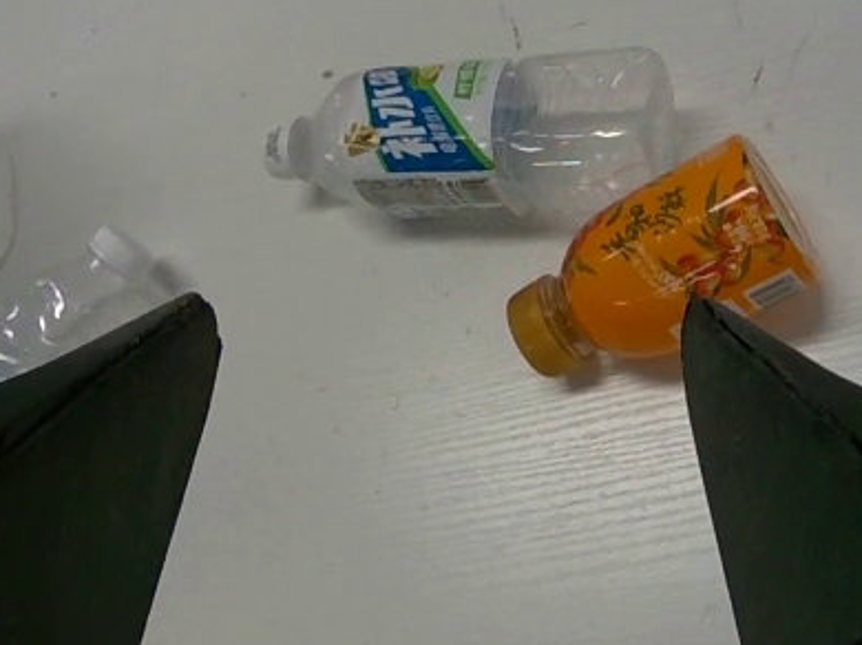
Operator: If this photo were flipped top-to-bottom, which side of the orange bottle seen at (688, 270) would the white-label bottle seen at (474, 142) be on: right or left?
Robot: left
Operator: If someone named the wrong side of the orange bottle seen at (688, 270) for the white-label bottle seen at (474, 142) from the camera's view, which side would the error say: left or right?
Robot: right
